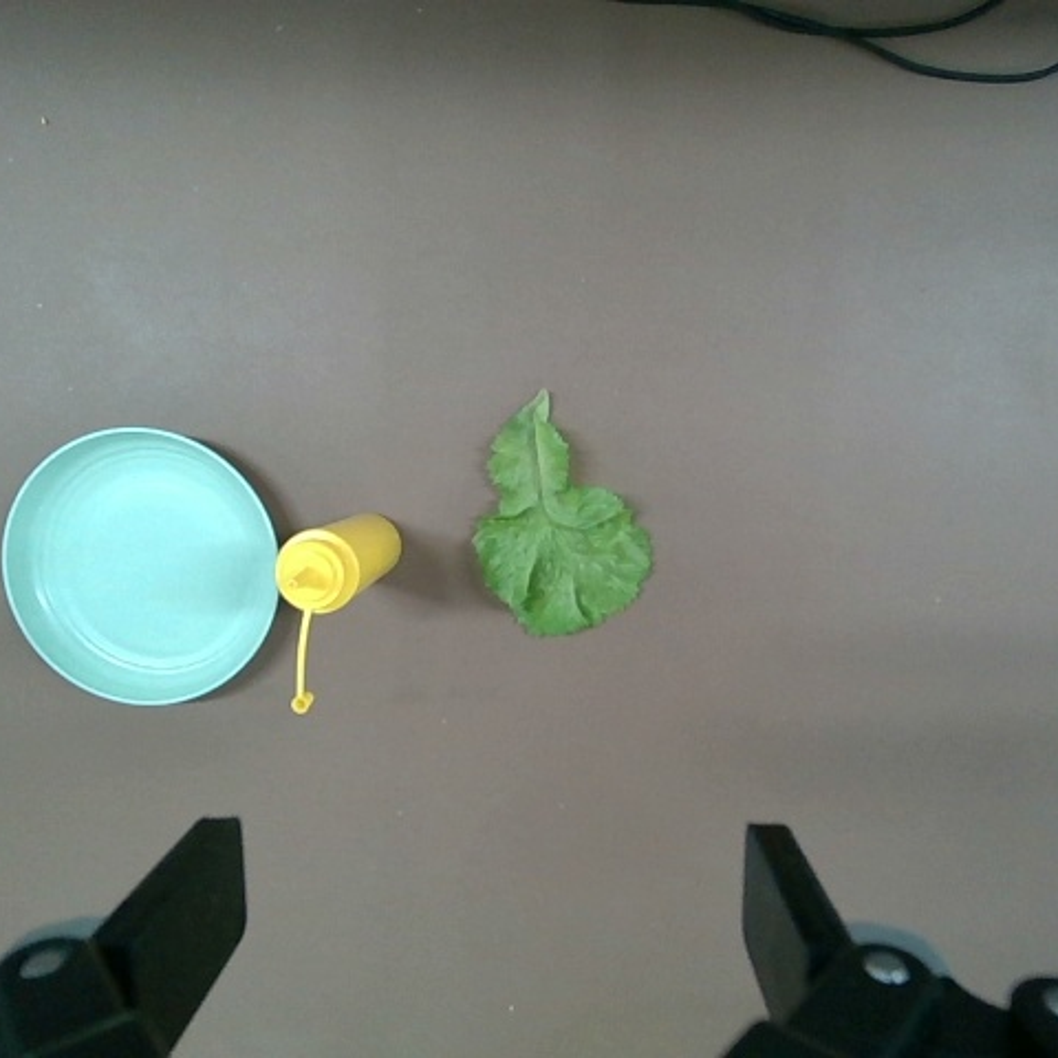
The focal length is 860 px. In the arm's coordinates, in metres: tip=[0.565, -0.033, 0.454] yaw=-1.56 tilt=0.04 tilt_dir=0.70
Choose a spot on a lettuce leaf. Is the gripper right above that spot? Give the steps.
Lettuce leaf: at (565, 552)
Spot straight below the gripper: (553, 563)
Error right in the image ≈ 0.008 m
Error up in the image ≈ 0.008 m
Image right, in the arm's axes = (cos(yaw), sin(yaw)) = (cos(-1.56), sin(-1.56)) = (0.011, -1.000)
Image up, in the arm's axes = (-sin(yaw), cos(yaw)) = (1.000, 0.011)
Move = error right × image right + error up × image up = 0.008 × (0.011, -1.000) + 0.008 × (1.000, 0.011) = (0.008, -0.008) m
New position = tip + move = (0.565, -0.033) + (0.008, -0.008) = (0.573, -0.041) m
Length of the move = √(0.008² + (-0.008)²) = 0.011 m
Lined up (within 0.02 m)? 0.011 < 0.02, so yes
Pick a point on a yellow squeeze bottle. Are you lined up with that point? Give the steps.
Yellow squeeze bottle: at (325, 563)
Spot straight below the gripper: (553, 563)
Error right in the image ≈ -0.122 m
Error up in the image ≈ 0.018 m
Image right, in the arm's axes = (cos(yaw), sin(yaw)) = (cos(-1.56), sin(-1.56)) = (0.011, -1.000)
Image up, in the arm's axes = (-sin(yaw), cos(yaw)) = (1.000, 0.011)
Move = error right × image right + error up × image up = -0.122 × (0.011, -1.000) + 0.018 × (1.000, 0.011) = (0.017, 0.122) m
New position = tip + move = (0.565, -0.033) + (0.017, 0.122) = (0.582, 0.089) m
Length of the move = √(0.017² + 0.122²) = 0.123 m
Lined up (within 0.02 m)? 0.123 ≥ 0.02, so no
